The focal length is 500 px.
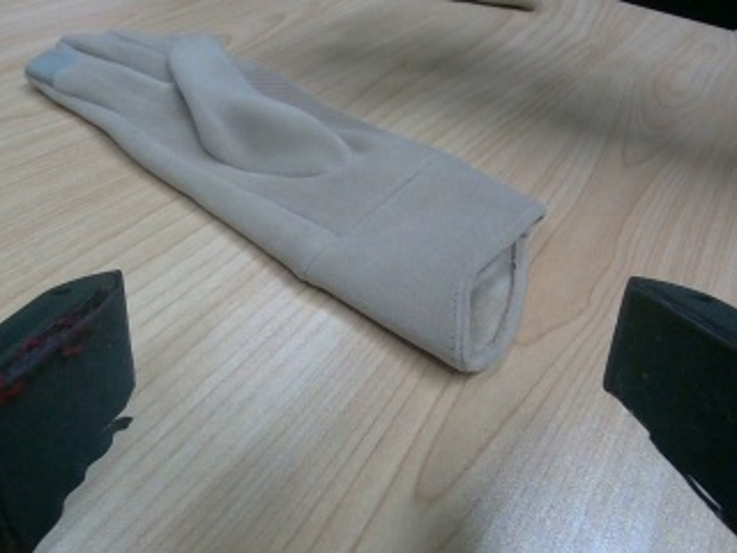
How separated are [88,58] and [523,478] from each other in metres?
0.247

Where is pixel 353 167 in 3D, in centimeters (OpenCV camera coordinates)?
(-0.7, -4.4, 20.1)

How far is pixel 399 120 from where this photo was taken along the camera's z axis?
0.787 feet

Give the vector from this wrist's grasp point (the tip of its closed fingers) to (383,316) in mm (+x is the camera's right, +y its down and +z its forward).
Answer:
(5, 6, 38)

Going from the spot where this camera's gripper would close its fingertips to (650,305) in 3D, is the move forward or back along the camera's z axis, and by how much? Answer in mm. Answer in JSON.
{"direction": "back", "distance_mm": 28}

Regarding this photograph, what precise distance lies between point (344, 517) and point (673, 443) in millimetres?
67

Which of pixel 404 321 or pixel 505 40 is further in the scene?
pixel 505 40

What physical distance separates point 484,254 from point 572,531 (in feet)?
0.273

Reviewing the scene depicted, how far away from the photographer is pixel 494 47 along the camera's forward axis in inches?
12.37

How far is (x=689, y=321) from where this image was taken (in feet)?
0.257

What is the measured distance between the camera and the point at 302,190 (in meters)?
0.188

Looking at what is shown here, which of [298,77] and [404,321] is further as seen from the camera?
[298,77]

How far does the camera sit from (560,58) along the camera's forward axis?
1.029 feet

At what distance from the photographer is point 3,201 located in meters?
0.166

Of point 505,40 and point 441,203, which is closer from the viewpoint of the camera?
point 441,203

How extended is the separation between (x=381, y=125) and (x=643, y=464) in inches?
6.61

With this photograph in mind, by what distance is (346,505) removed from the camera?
114 millimetres

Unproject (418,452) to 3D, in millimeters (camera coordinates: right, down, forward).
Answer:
(12, 44, 126)

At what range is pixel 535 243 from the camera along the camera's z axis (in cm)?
19.0

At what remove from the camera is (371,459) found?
0.123m

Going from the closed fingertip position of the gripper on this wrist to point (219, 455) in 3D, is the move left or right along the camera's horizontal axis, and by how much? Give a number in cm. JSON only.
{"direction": "left", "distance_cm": 3.5}

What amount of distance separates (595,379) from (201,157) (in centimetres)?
16.0

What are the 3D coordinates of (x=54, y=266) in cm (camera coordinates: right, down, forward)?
(-10.0, -0.3, 14.9)

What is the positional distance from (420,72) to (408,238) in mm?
143

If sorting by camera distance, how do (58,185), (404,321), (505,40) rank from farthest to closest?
(505,40) > (58,185) > (404,321)

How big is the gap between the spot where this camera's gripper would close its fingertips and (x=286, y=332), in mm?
41

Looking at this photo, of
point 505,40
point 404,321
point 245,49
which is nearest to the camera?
point 404,321
